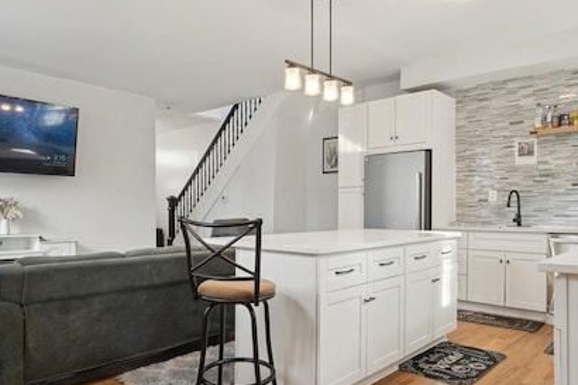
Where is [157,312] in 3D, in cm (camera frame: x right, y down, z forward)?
(-87, 80, 280)

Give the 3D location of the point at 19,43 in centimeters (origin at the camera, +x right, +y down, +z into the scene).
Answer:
(-265, -146, 436)

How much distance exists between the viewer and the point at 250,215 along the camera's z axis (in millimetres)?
6580

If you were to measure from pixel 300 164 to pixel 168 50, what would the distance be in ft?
8.76

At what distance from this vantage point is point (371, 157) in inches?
203

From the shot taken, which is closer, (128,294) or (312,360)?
(312,360)

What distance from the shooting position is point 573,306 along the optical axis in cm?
142

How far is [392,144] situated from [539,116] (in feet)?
4.98

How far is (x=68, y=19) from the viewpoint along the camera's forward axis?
3.82m

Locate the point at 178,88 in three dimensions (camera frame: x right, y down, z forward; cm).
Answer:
(-149, -140, 592)

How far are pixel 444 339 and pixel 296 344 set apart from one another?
176cm

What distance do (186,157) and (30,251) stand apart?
490cm

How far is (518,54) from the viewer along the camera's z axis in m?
4.28

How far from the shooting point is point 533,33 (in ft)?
13.3

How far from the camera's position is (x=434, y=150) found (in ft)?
15.5

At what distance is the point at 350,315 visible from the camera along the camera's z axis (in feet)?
7.57

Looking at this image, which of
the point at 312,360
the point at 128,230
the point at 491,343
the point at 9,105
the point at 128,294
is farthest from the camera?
the point at 128,230

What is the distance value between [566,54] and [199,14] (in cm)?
334

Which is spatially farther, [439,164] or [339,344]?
[439,164]

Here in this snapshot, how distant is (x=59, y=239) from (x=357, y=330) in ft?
14.6

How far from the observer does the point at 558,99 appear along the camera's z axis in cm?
440

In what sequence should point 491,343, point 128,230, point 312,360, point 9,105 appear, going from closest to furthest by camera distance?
point 312,360 < point 491,343 < point 9,105 < point 128,230
